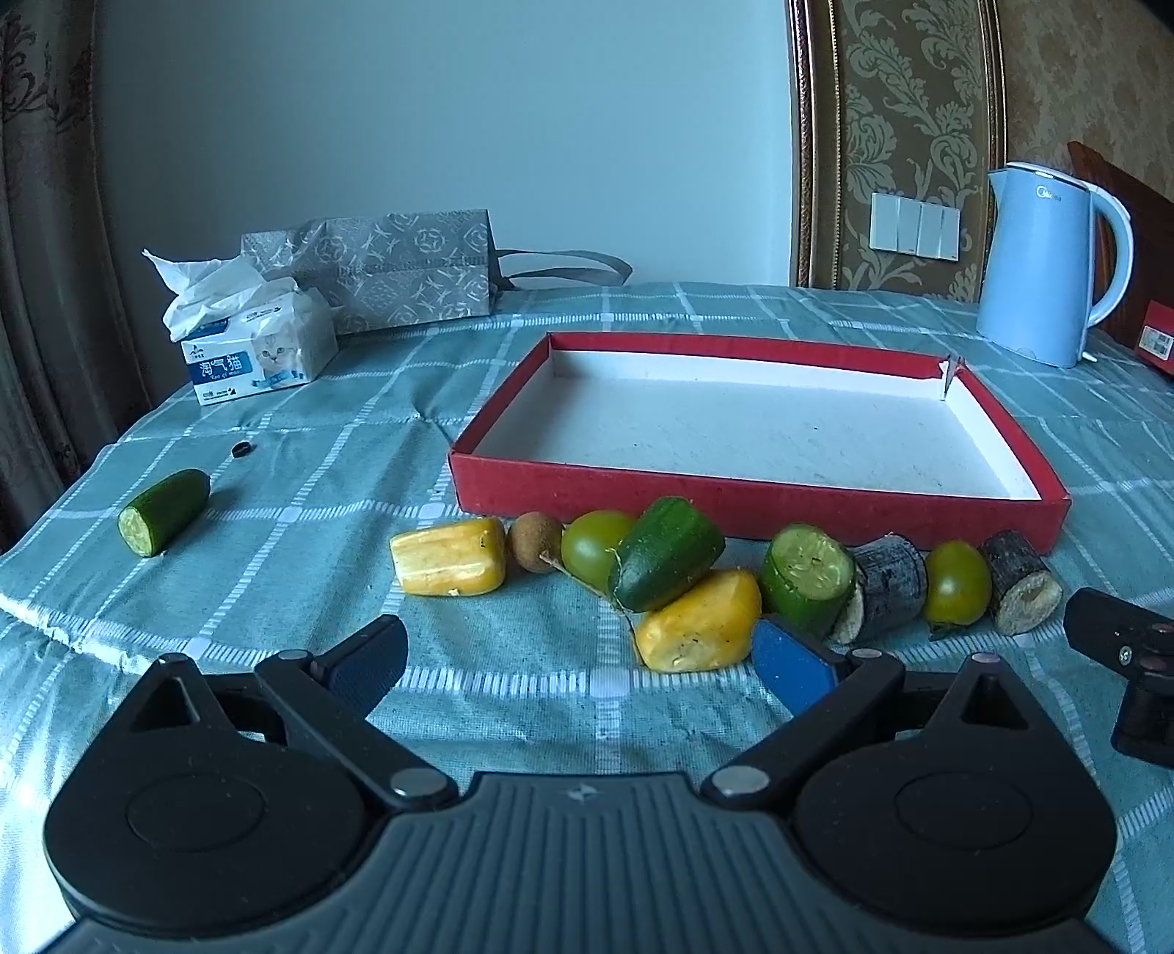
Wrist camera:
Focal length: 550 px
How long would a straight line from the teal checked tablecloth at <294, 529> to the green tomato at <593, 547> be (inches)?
6.8in

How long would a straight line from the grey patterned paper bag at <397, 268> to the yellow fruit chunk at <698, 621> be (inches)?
19.9in

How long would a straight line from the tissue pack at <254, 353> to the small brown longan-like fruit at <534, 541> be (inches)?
14.4in

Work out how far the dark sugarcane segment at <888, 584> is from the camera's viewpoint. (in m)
0.173m

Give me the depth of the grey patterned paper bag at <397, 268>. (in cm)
52.7cm

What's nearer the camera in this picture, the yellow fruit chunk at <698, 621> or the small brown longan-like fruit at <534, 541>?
the yellow fruit chunk

